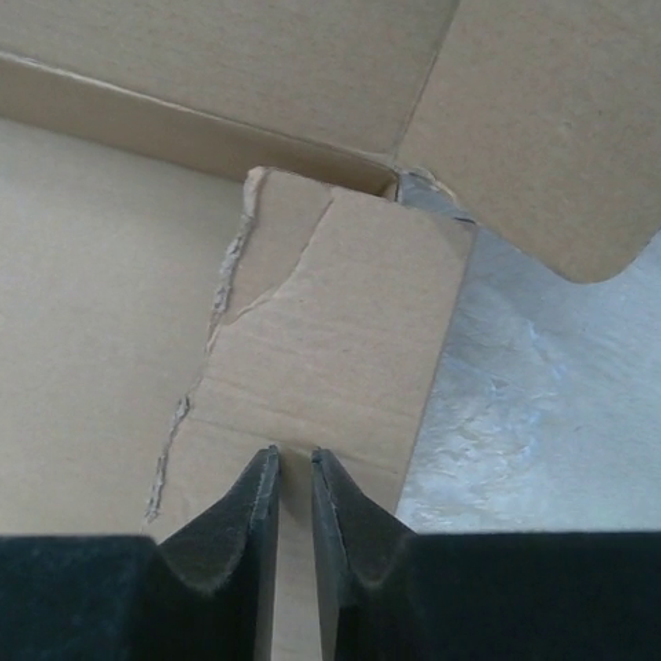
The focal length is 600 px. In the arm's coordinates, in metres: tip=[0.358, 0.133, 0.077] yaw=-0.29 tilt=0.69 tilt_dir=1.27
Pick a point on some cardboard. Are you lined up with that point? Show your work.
Cardboard: pixel (331, 327)
Spot straight below the gripper: (296, 391)
Offset right in the picture ≈ 0.008 m
Offset up in the picture ≈ 0.029 m
Picture right, in the arm's axes = (cos(yaw), sin(yaw)) = (cos(-0.29), sin(-0.29)) = (0.958, -0.286)
Picture up, in the arm's axes = (-sin(yaw), cos(yaw)) = (0.286, 0.958)
Move = offset right * picture right + offset up * picture up = 0.008 * (0.958, -0.286) + 0.029 * (0.286, 0.958) = (0.016, 0.025) m
Goal = tip + move = (0.358, 0.133) + (0.016, 0.025) = (0.374, 0.158) m
Length of the move = sqrt(0.016^2 + 0.025^2) = 0.030 m
Lined up (within 0.02 m)? 0.030 >= 0.02, so no
